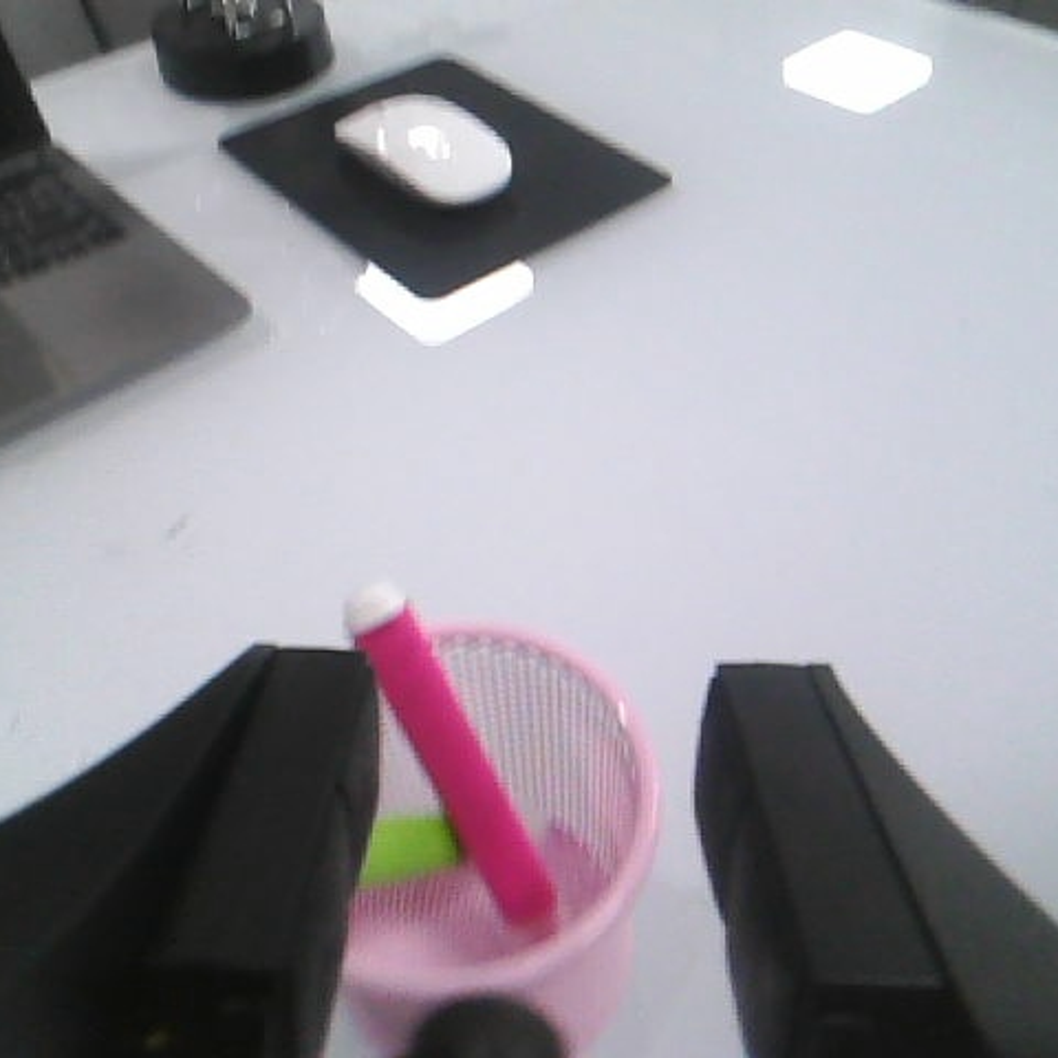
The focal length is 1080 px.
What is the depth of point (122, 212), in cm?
54.1
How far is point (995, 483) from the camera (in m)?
0.418
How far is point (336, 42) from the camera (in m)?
0.689
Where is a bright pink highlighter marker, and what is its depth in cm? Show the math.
Position in the image: (382, 622)
Endpoints: (427, 775), (482, 746)
Apparent size = √((482 − 427)² + (775 − 746)²) = 62 px
Real size ≈ 1.4 cm
Depth = focal length × real size / apparent size = 1080 × 1.4 / 62 = 24.4 cm
